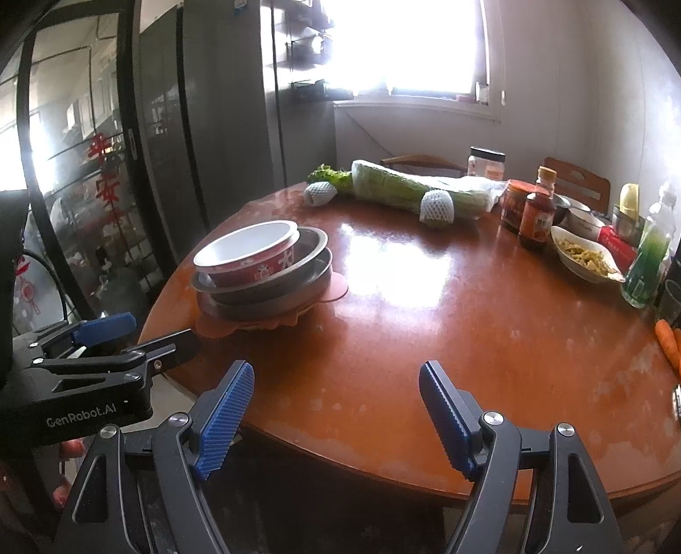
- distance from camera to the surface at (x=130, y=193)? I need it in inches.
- 48.9 inches
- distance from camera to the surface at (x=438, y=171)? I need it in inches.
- 52.0 inches
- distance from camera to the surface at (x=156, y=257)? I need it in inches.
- 62.6 inches
